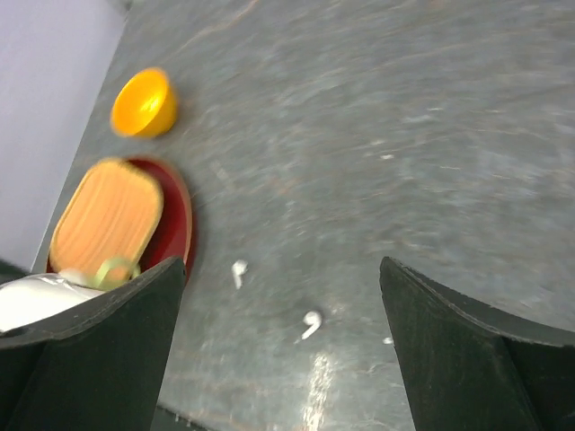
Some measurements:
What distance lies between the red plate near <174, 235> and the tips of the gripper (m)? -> 0.39 metres
